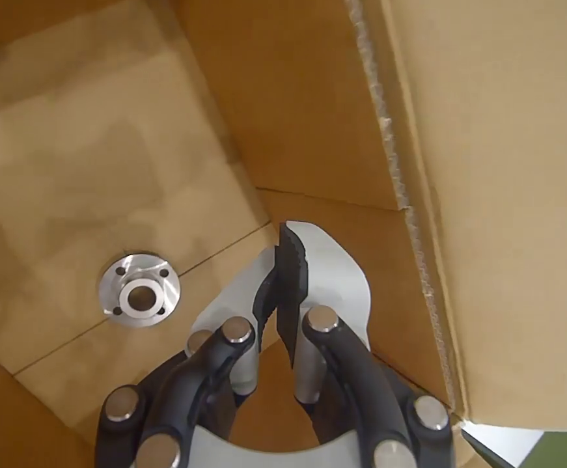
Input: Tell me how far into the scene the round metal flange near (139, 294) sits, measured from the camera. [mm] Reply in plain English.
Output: From the viewpoint of this photo, the round metal flange near (139, 294) is 226 millimeters away.
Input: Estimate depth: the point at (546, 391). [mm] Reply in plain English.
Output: Seen from the camera, the point at (546, 391) lies at a depth of 148 millimeters.
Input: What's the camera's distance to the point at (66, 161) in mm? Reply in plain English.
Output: The distance between the camera and the point at (66, 161) comes out to 197 millimeters.
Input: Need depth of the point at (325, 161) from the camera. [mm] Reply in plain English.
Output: The camera is separated from the point at (325, 161) by 159 millimeters.
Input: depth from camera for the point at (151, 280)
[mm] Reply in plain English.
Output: The distance between the lens and the point at (151, 280) is 218 millimeters.
